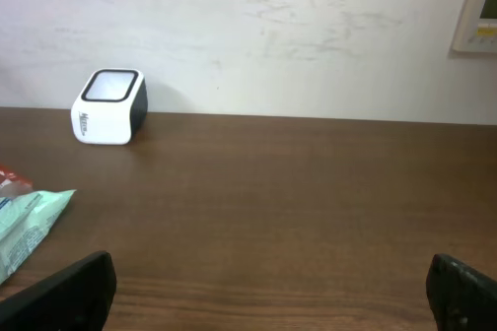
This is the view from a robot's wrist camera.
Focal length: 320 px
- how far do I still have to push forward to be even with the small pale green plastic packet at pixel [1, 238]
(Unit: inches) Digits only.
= 6
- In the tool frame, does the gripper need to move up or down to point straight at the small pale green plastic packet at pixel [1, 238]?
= down
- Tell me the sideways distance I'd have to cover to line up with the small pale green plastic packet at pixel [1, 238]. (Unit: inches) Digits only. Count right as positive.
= -9
